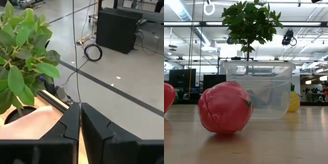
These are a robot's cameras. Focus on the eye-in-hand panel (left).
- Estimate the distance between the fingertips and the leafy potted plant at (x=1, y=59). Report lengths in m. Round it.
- 0.18 metres
